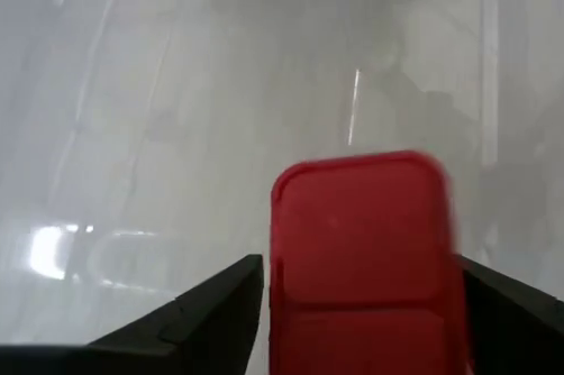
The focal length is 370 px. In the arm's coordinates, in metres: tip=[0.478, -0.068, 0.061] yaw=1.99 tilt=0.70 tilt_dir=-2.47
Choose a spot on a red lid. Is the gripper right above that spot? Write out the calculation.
Red lid: at (363, 258)
Where the gripper would land: (354, 269)
Offset right in the picture: about 0.006 m
Offset up in the picture: about -0.002 m
Picture right, in the arm's axes = (cos(yaw), sin(yaw)) = (cos(1.99), sin(1.99)) = (-0.407, 0.913)
Picture up, in the arm's axes = (-sin(yaw), cos(yaw)) = (-0.913, -0.407)
Move = offset right * picture right + offset up * picture up = 0.006 * (-0.407, 0.913) + (-0.002) * (-0.913, -0.407) = (-0.001, 0.006) m
New position = tip + move = (0.478, -0.068) + (-0.001, 0.006) = (0.477, -0.062) m
Length of the move = sqrt((-0.001)^2 + 0.006^2) = 0.006 m
Lined up (within 0.02 m)? 0.006 < 0.02, so yes
